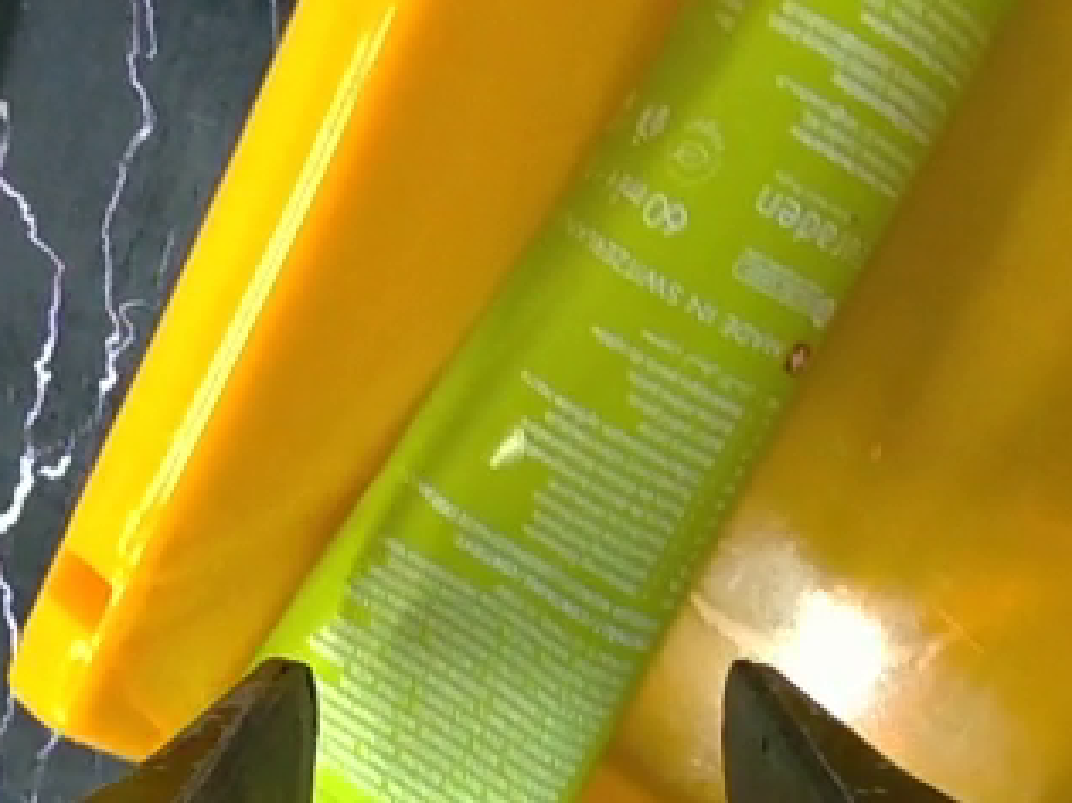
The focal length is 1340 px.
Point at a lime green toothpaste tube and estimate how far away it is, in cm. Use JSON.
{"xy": [478, 620], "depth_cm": 15.6}
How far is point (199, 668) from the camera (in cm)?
15.7
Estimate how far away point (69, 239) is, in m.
0.214
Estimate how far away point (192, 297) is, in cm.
11.6
